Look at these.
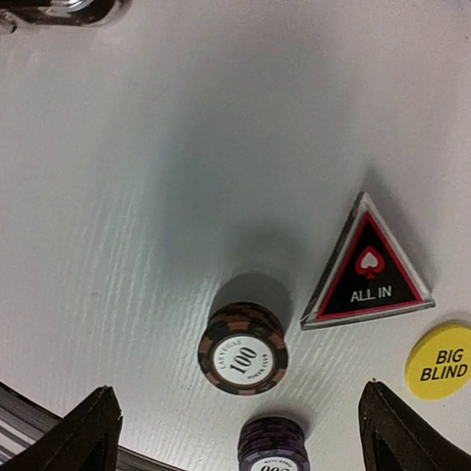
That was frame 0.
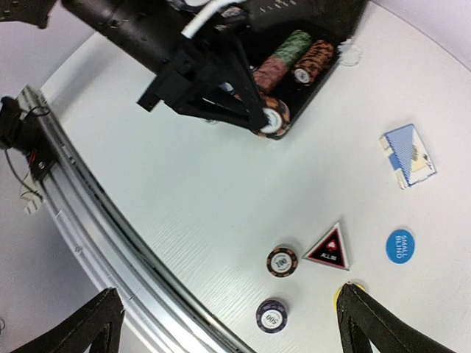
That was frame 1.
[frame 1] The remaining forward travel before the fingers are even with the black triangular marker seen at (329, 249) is 7.0 inches.
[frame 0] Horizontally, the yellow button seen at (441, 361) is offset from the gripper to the right.
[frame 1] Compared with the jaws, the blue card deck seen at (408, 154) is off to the right.
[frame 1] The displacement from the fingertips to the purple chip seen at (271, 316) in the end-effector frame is 2.2 inches right, 7.7 inches down and 4.6 inches forward.
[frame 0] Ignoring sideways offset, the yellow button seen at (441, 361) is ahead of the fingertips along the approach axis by 1.9 inches.
